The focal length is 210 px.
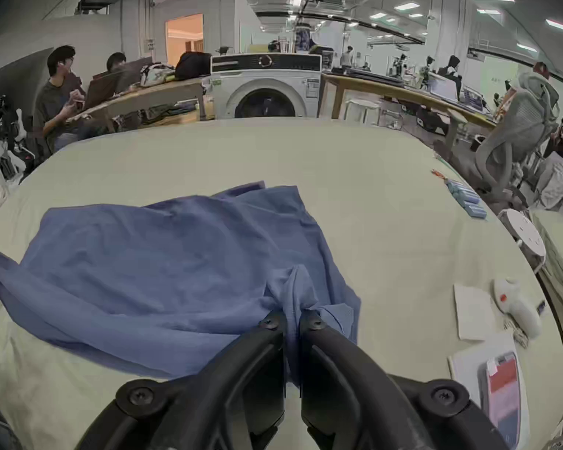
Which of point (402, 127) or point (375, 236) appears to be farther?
point (402, 127)

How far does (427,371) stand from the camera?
15.6 cm

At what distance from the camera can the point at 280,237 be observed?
281 mm

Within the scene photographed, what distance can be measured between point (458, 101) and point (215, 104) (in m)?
1.824

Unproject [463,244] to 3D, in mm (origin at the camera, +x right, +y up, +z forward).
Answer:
(341, -39, 294)

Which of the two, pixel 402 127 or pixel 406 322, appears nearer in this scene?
pixel 406 322

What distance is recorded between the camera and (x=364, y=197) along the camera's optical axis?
38.4cm

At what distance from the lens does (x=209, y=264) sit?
0.830 feet

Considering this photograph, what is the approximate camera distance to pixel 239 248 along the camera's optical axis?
26.2cm

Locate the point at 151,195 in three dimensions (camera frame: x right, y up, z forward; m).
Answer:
(-0.274, 0.061, 0.384)

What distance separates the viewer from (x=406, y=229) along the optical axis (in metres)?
0.321

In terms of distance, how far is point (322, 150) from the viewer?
1.783ft

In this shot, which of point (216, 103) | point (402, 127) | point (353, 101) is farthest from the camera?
point (402, 127)

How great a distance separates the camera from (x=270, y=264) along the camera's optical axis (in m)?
0.249

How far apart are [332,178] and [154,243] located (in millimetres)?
358

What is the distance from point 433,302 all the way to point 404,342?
78 mm

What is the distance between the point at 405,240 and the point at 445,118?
159.85 inches

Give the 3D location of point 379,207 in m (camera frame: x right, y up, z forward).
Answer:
(0.183, 0.032, 0.362)

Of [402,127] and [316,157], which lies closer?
[316,157]

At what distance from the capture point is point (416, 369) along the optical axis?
16.1cm

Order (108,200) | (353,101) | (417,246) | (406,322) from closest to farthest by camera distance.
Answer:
(406,322)
(417,246)
(108,200)
(353,101)

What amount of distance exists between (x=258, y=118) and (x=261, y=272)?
0.750 metres

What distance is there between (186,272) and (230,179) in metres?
0.235
